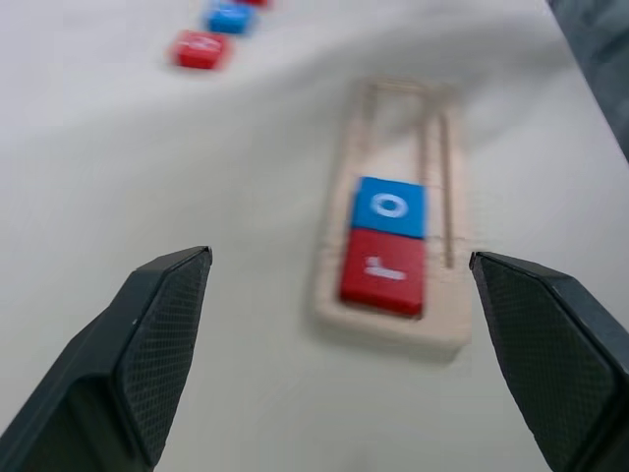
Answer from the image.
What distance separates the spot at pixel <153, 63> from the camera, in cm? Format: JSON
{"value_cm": 24.5}
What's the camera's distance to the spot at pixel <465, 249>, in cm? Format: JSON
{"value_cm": 15.2}
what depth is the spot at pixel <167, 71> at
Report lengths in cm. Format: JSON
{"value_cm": 24.0}
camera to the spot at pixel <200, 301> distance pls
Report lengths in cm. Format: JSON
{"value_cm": 9.6}
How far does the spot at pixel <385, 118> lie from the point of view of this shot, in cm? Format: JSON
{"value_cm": 20.2}
